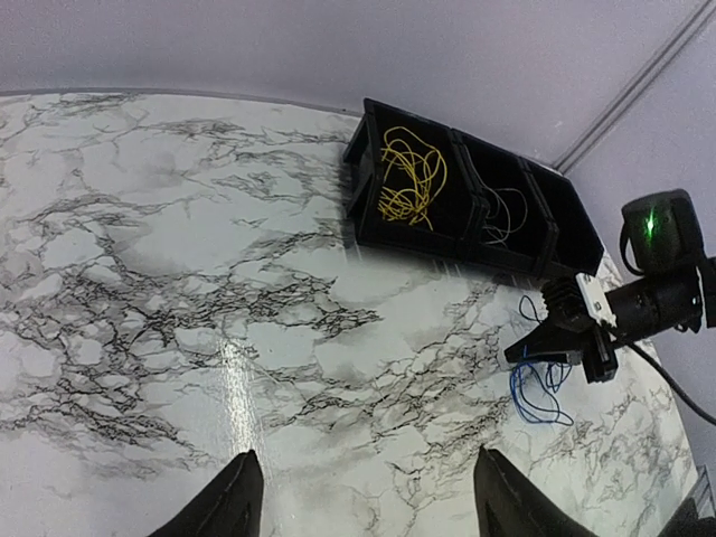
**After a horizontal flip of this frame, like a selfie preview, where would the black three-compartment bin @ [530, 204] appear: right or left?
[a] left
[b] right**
a

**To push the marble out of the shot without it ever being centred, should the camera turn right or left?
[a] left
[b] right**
b

